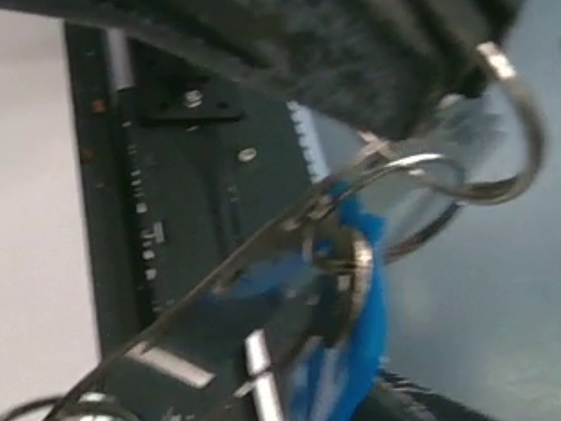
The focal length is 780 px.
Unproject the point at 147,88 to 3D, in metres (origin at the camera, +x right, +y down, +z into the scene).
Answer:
(-0.090, -0.082, 0.523)

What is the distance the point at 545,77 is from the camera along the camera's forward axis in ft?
2.117

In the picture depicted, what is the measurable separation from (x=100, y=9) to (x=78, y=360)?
0.377 metres

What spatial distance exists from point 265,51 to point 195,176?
1.458ft

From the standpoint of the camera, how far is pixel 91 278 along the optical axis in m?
0.445

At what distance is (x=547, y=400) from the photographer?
1.576 ft

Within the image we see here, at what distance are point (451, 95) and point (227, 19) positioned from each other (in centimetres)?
1.7

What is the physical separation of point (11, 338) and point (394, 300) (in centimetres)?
22.7

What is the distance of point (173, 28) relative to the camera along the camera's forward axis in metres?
0.061

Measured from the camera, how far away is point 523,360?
0.492m

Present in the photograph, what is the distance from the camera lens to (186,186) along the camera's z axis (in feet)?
1.620

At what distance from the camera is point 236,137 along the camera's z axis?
0.528m

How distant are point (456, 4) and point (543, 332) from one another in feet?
1.574

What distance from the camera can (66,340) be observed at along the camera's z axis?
418 millimetres

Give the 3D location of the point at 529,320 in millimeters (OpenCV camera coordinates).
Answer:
(144, 67, 510)

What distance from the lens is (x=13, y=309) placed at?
0.418 metres

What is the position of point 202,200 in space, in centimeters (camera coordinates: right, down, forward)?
(-5.0, -0.6, 49.1)
